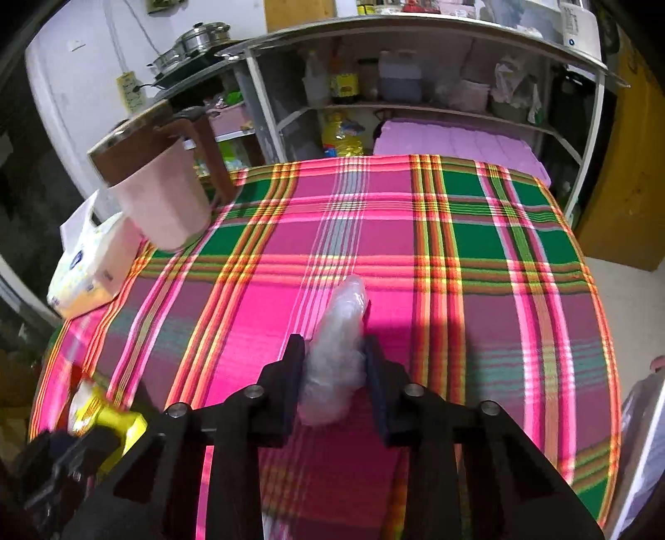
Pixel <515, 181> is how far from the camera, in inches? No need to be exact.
8 in.
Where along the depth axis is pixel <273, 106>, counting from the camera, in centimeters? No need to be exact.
70 cm.
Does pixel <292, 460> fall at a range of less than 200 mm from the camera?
Yes.
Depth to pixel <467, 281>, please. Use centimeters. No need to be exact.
14 cm.
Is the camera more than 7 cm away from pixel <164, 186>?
Yes.
